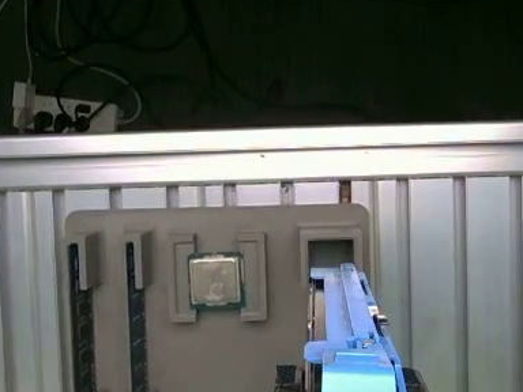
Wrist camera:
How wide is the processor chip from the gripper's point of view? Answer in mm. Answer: To grasp the processor chip, the gripper must open about 36 millimeters.
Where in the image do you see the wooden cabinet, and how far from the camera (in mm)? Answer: I don't see a wooden cabinet.
